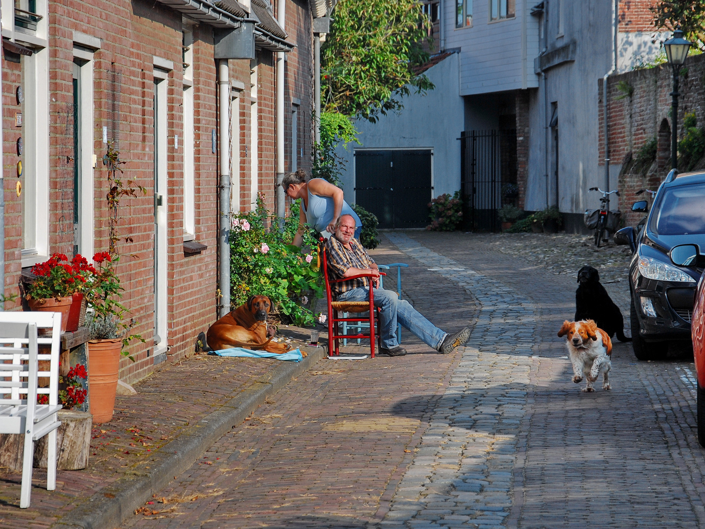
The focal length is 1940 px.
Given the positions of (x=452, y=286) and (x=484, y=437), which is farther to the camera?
(x=452, y=286)

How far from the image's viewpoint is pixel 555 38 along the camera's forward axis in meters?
59.2

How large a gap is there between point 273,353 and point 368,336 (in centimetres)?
195

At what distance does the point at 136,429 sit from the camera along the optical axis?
1288cm

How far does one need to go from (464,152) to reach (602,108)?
14.4 meters

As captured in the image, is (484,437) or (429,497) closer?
(429,497)

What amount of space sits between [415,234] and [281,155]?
3455 cm

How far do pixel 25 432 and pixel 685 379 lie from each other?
9.03 metres

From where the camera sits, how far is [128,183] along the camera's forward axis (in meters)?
15.8

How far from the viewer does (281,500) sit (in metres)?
10.5

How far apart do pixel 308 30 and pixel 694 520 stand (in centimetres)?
2789

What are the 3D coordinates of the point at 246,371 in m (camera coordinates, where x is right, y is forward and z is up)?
(-0.98, 17.93, -0.99)

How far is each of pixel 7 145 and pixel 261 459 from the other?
2.61 meters

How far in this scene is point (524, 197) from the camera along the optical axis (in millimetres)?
64340

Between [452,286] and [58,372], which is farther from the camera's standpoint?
[452,286]

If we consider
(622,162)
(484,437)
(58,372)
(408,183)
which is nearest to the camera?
(58,372)

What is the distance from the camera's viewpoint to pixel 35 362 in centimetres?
927

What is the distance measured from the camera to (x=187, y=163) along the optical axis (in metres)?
20.0

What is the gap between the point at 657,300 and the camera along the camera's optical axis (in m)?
18.1

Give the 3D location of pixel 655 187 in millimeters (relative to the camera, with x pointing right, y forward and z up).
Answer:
(6967, 44658, 1771)

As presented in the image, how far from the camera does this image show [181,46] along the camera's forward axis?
62.8 feet

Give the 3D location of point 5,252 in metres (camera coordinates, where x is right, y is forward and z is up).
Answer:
(-2.14, 11.97, 0.07)

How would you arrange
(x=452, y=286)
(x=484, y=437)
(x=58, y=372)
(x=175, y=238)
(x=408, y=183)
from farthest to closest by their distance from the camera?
(x=408, y=183) → (x=452, y=286) → (x=175, y=238) → (x=484, y=437) → (x=58, y=372)
